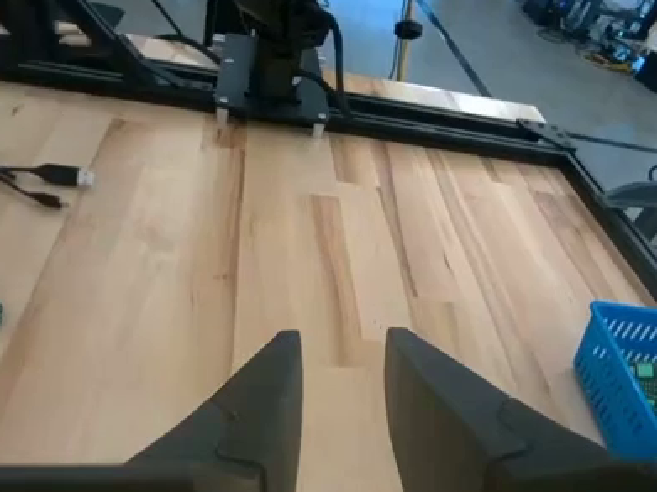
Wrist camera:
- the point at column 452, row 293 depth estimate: 46 cm
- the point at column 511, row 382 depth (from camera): 40 cm
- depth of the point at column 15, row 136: 48 cm
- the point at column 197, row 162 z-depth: 52 cm
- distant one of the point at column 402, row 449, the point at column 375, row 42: the point at column 375, row 42
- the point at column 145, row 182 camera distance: 48 cm
